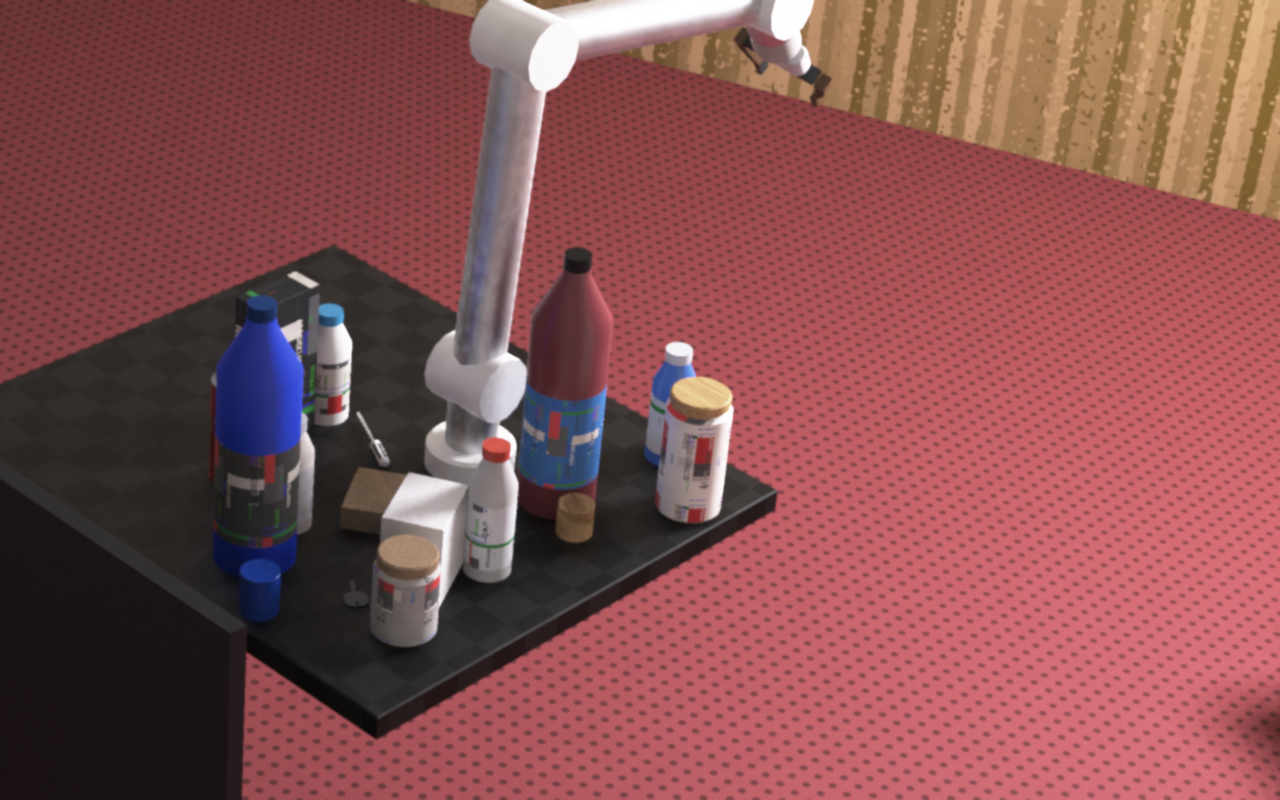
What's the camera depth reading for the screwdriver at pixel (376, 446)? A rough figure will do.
334 cm.
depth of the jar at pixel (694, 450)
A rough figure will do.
323 cm.
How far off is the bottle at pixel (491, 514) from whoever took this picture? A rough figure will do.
311 cm.
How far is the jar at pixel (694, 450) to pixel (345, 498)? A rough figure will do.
38 cm.
